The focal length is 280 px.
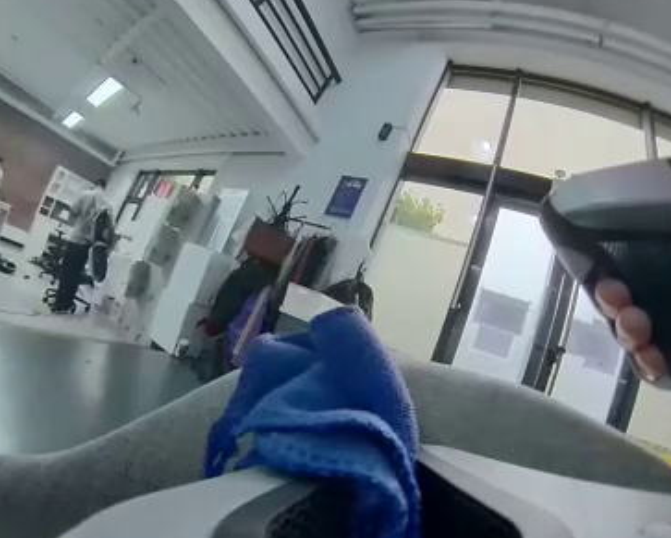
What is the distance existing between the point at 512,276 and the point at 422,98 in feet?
7.294

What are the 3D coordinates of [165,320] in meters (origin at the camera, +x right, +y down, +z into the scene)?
(-1.616, 0.443, 2.492)

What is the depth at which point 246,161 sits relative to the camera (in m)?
3.596

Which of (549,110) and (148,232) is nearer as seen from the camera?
(549,110)

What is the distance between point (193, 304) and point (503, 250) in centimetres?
280.3

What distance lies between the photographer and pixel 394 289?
2529 millimetres

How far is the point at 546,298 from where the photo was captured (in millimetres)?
1913

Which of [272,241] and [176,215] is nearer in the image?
[272,241]

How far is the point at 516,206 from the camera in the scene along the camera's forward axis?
2288 millimetres

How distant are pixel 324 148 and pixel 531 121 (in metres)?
2.372

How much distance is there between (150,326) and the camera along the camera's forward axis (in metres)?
2.639

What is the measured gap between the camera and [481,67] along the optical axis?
309.3 centimetres

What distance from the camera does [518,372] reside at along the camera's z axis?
182.6 centimetres

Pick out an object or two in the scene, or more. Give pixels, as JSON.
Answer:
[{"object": "cloth", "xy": [335, 431]}]

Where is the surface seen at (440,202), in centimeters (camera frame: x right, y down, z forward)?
(102.9, -69.0, 265.6)

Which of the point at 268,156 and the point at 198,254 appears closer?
the point at 198,254

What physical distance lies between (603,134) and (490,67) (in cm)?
171.0

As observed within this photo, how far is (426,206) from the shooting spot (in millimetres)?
2708
